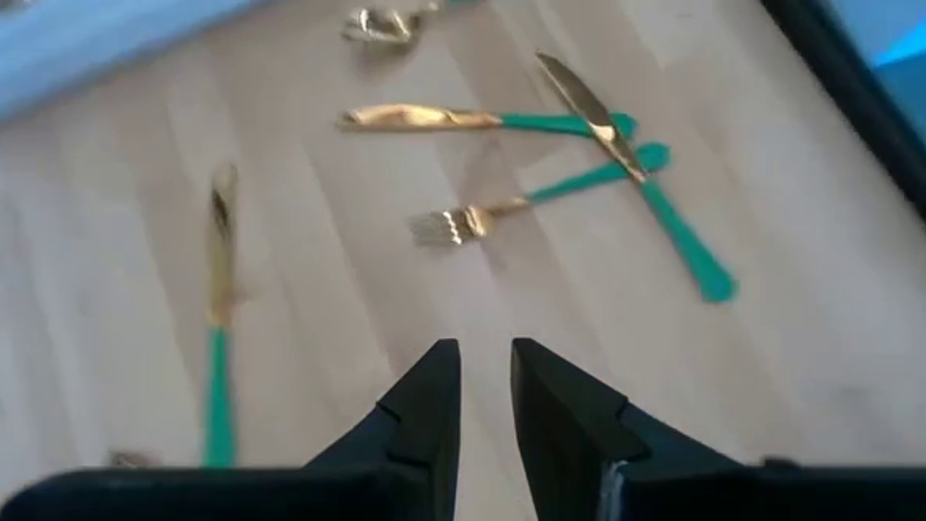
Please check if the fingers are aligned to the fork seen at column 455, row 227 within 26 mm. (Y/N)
N.
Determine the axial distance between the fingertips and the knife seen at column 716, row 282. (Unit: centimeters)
23.7 cm along the approach axis.
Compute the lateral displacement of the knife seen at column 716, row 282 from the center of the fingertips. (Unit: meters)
About 0.183 m to the right.
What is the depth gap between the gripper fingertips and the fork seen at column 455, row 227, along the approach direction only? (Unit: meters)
Estimated 0.277 m.
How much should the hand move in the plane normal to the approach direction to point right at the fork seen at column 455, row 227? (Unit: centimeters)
You'd move 0.2 cm to the right and 4.2 cm down.
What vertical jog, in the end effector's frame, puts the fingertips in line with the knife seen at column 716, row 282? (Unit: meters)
The gripper should go 0.070 m down.
